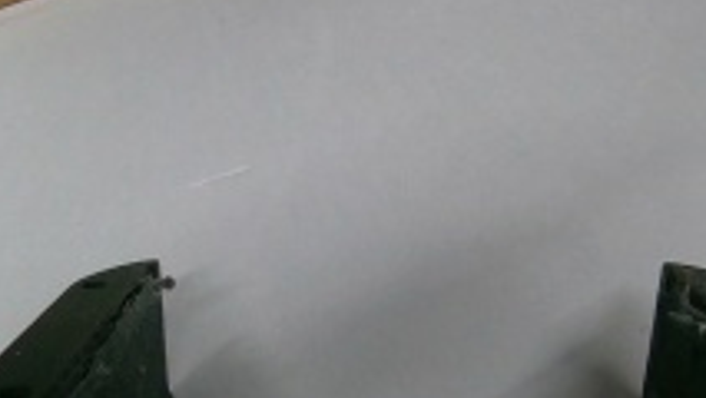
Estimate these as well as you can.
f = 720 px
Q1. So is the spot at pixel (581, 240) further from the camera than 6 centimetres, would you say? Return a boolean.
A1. true

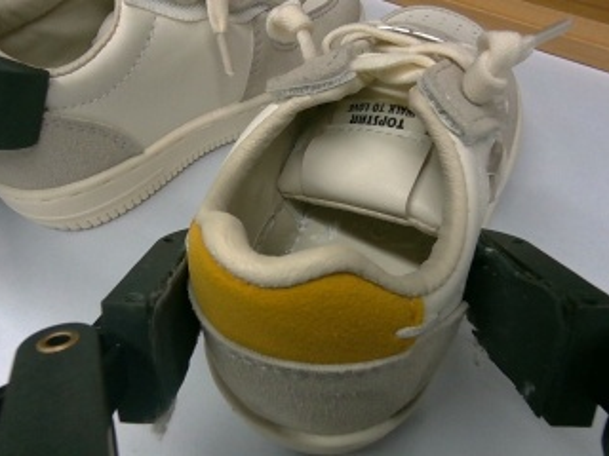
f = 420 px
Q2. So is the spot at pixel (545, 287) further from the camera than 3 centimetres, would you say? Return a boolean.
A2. true

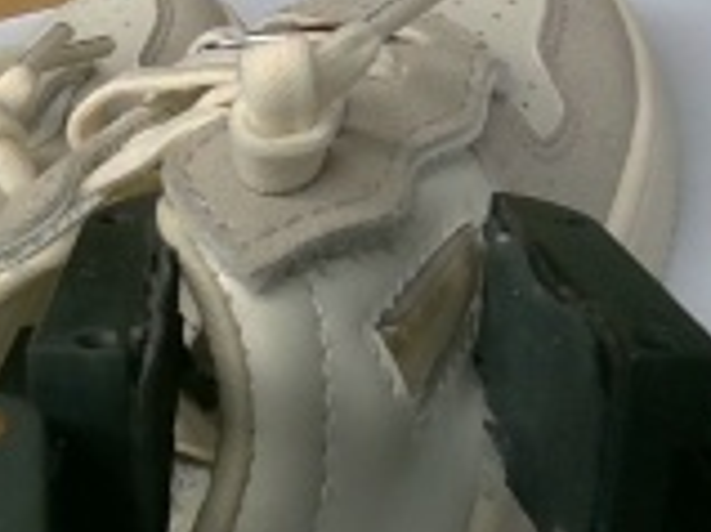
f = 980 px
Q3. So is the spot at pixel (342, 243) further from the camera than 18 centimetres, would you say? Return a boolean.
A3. false

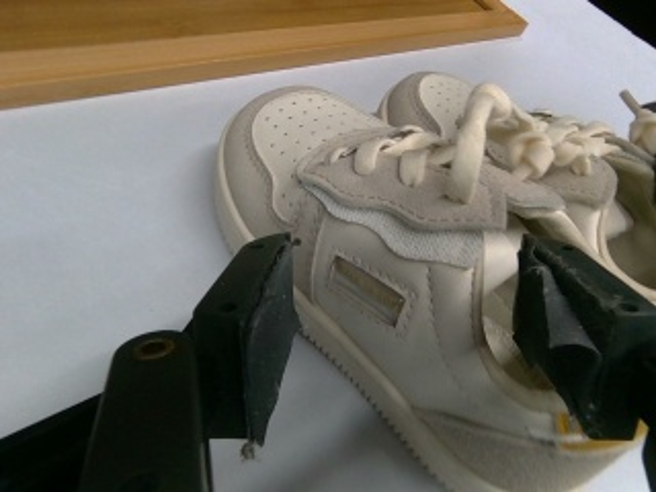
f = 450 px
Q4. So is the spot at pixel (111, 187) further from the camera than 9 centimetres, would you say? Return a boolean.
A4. true

